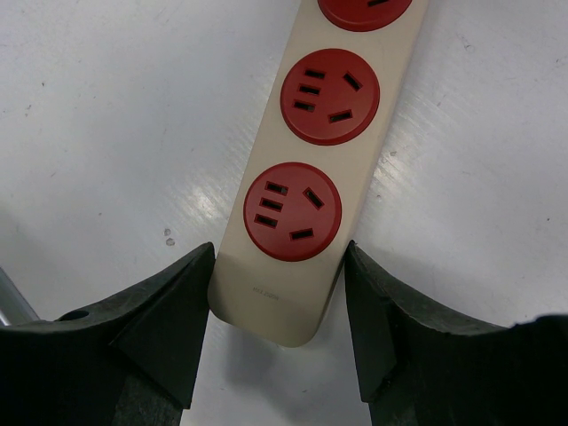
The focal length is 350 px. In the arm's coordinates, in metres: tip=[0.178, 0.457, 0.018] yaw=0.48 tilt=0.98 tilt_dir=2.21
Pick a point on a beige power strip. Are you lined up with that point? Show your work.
Beige power strip: at (269, 296)
Where the gripper would land if lowered straight down: (278, 254)
Gap right in the picture ≈ 0.003 m
Gap up in the picture ≈ -0.014 m
Picture right, in the arm's axes = (cos(yaw), sin(yaw)) = (cos(0.48), sin(0.48)) = (0.887, 0.462)
Picture up, in the arm's axes = (-sin(yaw), cos(yaw)) = (-0.462, 0.887)
Move = gap right × picture right + gap up × picture up = 0.003 × (0.887, 0.462) + (-0.014) × (-0.462, 0.887) = (0.009, -0.011) m
Target = tip + move = (0.178, 0.457) + (0.009, -0.011) = (0.187, 0.446) m
Distance to move = √(0.009² + (-0.011)²) = 0.014 m
Lined up (within 0.02 m)? 0.014 < 0.02, so yes
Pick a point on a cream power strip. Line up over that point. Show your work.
Cream power strip: at (324, 126)
Where the gripper would land if lowered straight down: (278, 254)
Gap right in the picture ≈ 0.023 m
Gap up in the picture ≈ 0.047 m
Picture right, in the arm's axes = (cos(yaw), sin(yaw)) = (cos(0.48), sin(0.48)) = (0.887, 0.462)
Picture up, in the arm's axes = (-sin(yaw), cos(yaw)) = (-0.462, 0.887)
Move = gap right × picture right + gap up × picture up = 0.023 × (0.887, 0.462) + 0.047 × (-0.462, 0.887) = (-0.001, 0.052) m
Target = tip + move = (0.178, 0.457) + (-0.001, 0.052) = (0.177, 0.509) m
Distance to move = √((-0.001)² + 0.052²) = 0.052 m
Already lined up (within 0.02 m)? 0.052 ≥ 0.02, so no
